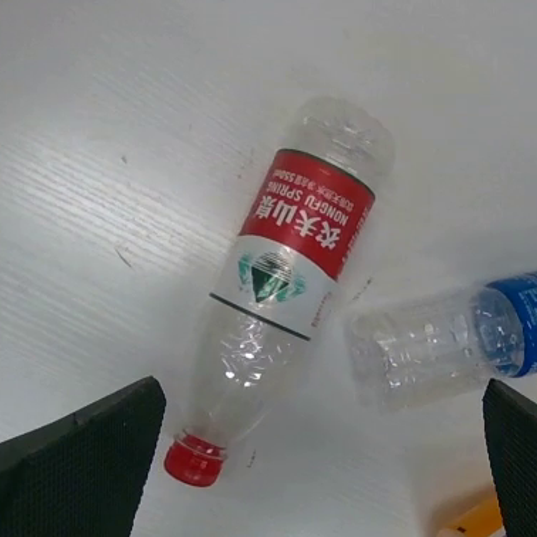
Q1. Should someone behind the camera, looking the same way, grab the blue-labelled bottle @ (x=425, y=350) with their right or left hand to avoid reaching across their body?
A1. right

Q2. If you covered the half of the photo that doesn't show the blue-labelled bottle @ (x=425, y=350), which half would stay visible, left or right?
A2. right

